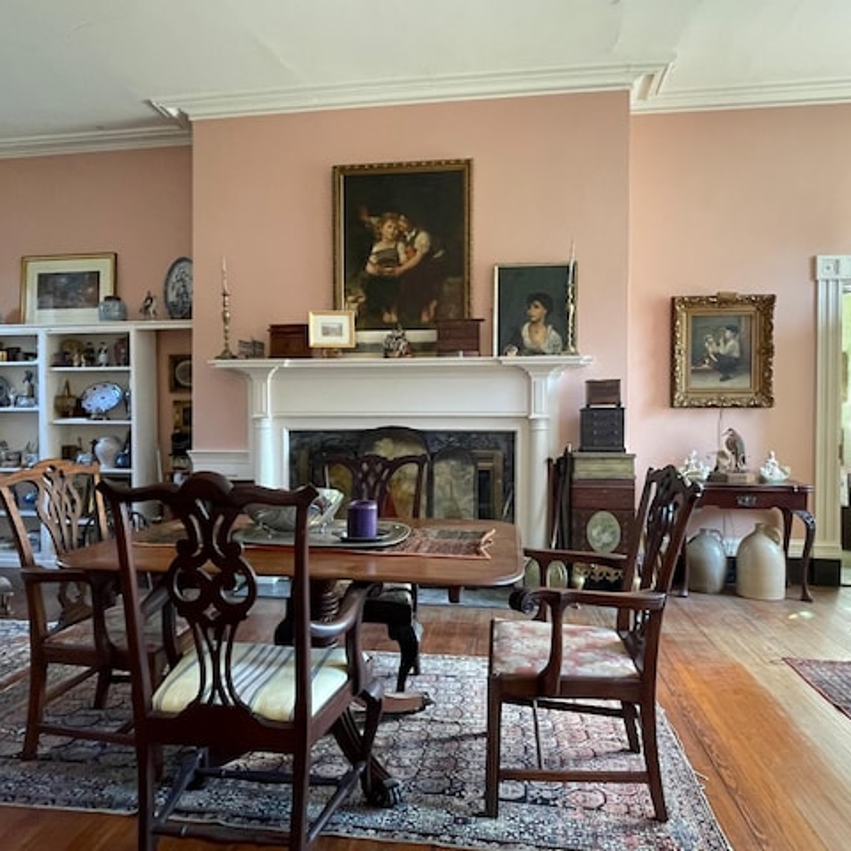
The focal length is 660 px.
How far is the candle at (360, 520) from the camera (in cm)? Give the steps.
Endpoints: (362, 499), (362, 540)
Physical size ≈ 13.0 cm
Size in pixels = 540 - 499 = 41 px
Depth = focal length · physical size / size in pixels = 660 · 13.0 / 41 = 209.3 cm
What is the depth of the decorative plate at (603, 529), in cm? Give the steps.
Endpoints: (603, 510), (603, 553)
Physical size ≈ 24.9 cm
Size in pixels = 553 - 510 = 43 px
Depth = focal length · physical size / size in pixels = 660 · 24.9 / 43 = 382.2 cm
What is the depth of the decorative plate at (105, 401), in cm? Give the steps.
Endpoints: (81, 398), (124, 398)
Physical size ≈ 31.1 cm
Size in pixels = 124 - 81 = 43 px
Depth = focal length · physical size / size in pixels = 660 · 31.1 / 43 = 477.3 cm
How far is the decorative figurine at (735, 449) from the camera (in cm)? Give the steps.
Endpoints: (728, 427), (744, 470)
Physical size ≈ 28.6 cm
Size in pixels = √((744 - 728)² + (470 - 427)²) = 46 px
Depth = focal length · physical size / size in pixels = 660 · 28.6 / 46 = 410.3 cm
